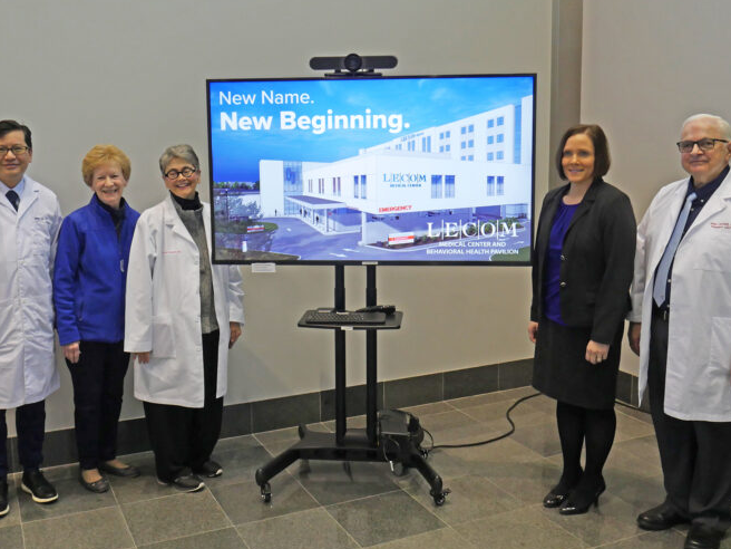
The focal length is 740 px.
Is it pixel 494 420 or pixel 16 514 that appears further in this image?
pixel 494 420

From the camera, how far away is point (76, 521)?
9.82 feet

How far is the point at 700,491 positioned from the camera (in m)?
2.77

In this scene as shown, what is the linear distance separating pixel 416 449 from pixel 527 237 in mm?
1104

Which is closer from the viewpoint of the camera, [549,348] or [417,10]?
[549,348]

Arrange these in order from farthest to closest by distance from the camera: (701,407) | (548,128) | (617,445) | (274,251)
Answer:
(548,128) → (617,445) → (274,251) → (701,407)

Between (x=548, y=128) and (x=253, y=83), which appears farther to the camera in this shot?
(x=548, y=128)

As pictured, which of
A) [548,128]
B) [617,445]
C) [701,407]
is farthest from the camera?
[548,128]

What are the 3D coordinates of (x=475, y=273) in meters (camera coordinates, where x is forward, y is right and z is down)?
(4.51, 0.66, 0.00)

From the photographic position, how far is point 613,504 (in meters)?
3.10

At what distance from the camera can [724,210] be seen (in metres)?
2.65

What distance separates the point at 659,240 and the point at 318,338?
1.91 m

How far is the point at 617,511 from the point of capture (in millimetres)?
3035

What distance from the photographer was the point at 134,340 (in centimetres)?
313

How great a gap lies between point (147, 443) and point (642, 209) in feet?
9.64

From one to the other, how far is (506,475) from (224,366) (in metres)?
1.37

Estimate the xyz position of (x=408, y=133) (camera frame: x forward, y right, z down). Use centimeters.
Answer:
(307, 18, -58)

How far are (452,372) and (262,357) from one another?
3.96ft

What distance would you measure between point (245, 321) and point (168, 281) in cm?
80

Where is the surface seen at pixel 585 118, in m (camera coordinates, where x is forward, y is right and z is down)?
(4.60, 1.36, -0.96)

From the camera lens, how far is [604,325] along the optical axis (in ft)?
9.18

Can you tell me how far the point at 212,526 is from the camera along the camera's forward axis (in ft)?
9.63

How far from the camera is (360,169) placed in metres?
3.09
